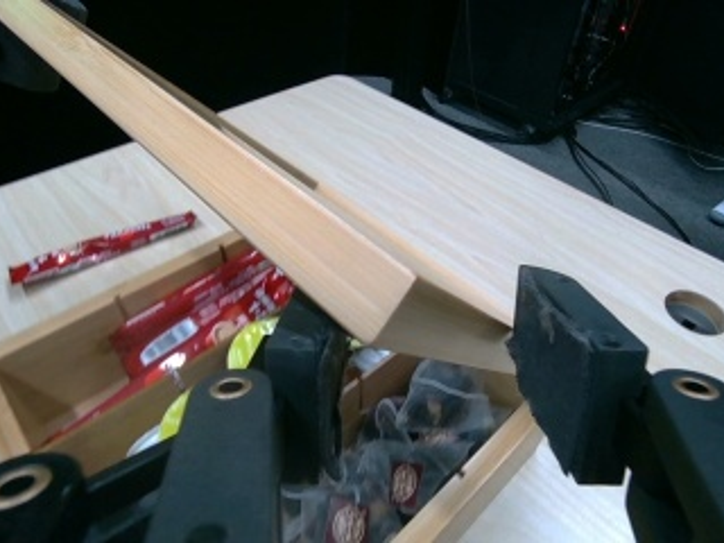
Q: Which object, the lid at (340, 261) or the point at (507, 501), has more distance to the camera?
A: The point at (507, 501) is deeper.
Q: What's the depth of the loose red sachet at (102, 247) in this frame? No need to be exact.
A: The camera is 427 mm from the loose red sachet at (102, 247).
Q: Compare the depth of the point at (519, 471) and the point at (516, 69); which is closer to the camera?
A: I'd say the point at (519, 471).
